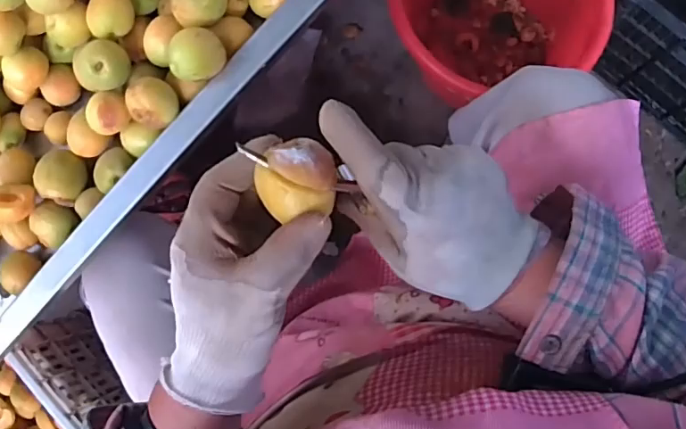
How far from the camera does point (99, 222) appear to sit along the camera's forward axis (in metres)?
0.439

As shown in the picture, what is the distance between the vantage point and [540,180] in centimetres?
41.7

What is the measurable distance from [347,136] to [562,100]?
223 mm

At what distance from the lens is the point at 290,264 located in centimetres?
27.3

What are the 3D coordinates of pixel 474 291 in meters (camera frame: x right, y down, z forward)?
(0.078, 0.047, 0.320)

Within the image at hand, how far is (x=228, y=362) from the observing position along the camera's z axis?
0.922 feet

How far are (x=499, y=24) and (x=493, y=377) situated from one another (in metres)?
0.678

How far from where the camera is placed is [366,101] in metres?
0.868

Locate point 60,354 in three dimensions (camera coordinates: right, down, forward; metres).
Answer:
(-0.418, 0.234, 0.744)

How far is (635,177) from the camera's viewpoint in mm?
435

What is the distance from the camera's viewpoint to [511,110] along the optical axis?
468 millimetres

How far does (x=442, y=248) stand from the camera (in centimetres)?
30.2

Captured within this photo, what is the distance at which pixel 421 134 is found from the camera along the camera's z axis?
871 mm

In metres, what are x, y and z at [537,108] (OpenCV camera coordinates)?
(0.162, -0.081, 0.427)

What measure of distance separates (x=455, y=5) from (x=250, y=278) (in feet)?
2.433
